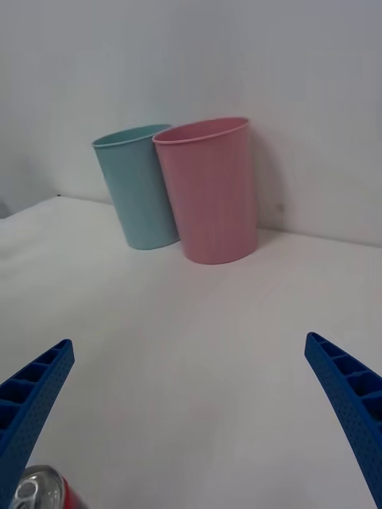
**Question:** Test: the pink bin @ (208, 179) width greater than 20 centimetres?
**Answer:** no

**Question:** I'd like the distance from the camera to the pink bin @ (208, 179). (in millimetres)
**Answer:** 480 millimetres

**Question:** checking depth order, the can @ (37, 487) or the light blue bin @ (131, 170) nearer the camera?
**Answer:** the can

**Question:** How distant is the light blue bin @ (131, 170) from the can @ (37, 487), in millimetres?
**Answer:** 482 millimetres

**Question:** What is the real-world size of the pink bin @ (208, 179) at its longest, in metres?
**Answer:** 0.265 metres

